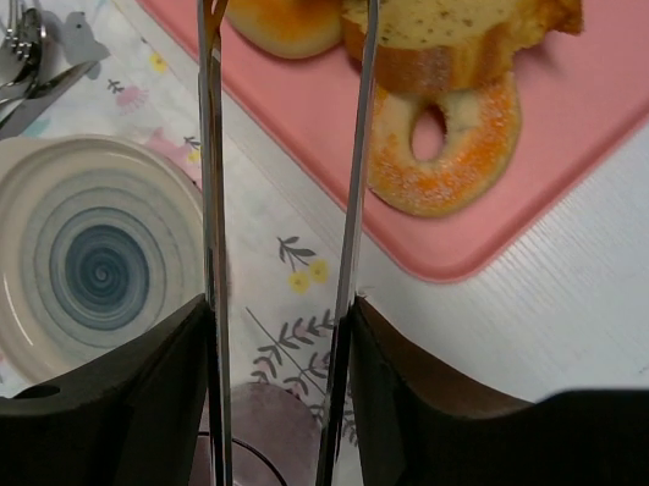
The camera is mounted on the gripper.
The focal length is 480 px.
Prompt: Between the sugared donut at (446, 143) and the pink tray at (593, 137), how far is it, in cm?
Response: 8.6 centimeters

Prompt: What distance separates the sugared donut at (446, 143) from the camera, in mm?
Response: 252 millimeters

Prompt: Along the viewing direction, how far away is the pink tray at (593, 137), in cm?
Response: 26.8 centimeters

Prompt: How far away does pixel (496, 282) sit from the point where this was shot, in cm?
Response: 28.5 centimeters

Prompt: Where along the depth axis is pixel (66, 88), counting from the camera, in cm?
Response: 32.6 centimeters

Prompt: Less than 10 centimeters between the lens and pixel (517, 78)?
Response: No

